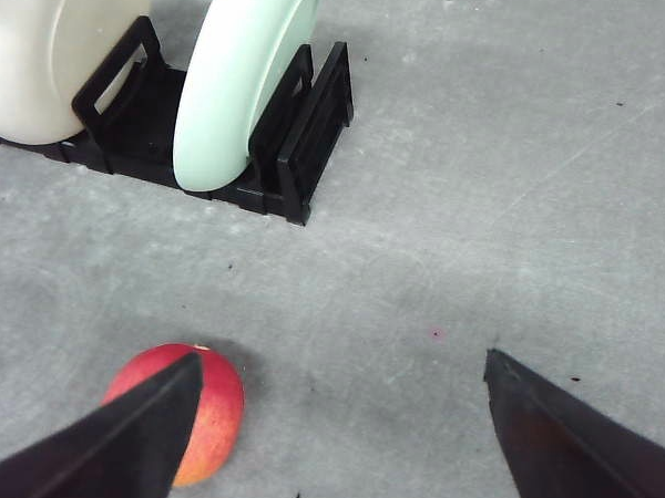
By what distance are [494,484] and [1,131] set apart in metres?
0.399

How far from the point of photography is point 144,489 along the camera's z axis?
0.095m

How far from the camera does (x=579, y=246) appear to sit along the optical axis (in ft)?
1.187

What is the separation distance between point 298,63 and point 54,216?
236 millimetres

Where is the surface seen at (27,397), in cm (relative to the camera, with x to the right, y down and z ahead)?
(-20.6, 10.1, 34.6)

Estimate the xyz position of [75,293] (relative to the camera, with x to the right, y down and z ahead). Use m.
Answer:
(-0.192, 0.034, 0.382)

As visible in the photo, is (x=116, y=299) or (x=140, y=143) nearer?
(x=116, y=299)

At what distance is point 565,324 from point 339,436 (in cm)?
16.7

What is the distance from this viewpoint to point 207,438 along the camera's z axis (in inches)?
10.68

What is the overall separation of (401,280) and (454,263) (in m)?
0.041

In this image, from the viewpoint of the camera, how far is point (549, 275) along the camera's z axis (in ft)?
1.159

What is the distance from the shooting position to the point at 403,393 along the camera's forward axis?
12.74 inches

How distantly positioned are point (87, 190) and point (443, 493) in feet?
1.182

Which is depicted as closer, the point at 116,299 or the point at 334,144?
the point at 116,299

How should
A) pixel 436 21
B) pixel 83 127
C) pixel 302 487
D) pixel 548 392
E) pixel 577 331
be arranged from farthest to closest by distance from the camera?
1. pixel 436 21
2. pixel 83 127
3. pixel 577 331
4. pixel 302 487
5. pixel 548 392

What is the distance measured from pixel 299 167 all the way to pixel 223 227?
0.285 feet

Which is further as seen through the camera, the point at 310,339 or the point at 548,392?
the point at 310,339

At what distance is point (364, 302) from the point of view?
1.172 ft

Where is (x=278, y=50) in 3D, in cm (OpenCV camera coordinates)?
(-3.1, -11.6, 29.3)

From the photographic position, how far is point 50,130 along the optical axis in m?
0.375

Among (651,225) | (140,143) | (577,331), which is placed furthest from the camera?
(140,143)

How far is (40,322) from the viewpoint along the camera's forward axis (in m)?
0.373

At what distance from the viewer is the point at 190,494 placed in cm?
30.7
